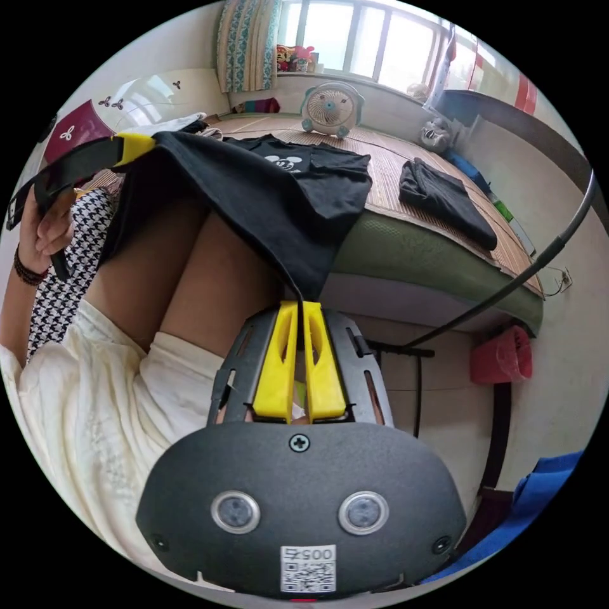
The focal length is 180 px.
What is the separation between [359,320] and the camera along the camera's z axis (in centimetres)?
95.0

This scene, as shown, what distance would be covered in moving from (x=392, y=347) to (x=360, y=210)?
2.445 feet

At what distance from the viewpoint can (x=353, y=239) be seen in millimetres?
451

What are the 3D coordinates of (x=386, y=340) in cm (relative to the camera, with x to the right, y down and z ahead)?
(43.8, 18.2, 91.7)

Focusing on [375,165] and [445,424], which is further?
[445,424]

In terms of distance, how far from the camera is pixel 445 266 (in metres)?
0.434

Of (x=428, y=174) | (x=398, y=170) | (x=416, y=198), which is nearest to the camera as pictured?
(x=416, y=198)

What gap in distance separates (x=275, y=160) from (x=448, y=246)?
665 mm

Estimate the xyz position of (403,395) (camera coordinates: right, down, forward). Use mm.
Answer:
(509, 466, 791)

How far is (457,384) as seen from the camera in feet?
2.705

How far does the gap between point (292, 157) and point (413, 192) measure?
1.525 feet

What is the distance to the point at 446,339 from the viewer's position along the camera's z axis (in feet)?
3.100

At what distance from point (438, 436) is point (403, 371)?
490 mm

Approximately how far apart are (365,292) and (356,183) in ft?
1.421

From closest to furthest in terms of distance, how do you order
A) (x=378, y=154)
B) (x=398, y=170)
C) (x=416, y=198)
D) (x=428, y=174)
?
(x=416, y=198) → (x=428, y=174) → (x=398, y=170) → (x=378, y=154)

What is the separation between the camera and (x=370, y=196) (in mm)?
455

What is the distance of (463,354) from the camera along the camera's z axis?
91.1 centimetres

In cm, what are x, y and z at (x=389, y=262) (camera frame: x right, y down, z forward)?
(23.6, -13.0, 46.8)

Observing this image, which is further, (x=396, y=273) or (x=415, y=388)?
(x=415, y=388)

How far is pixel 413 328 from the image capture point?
3.140 feet

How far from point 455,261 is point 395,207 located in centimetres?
25.0

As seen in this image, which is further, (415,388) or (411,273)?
(415,388)

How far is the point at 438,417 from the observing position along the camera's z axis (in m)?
0.735
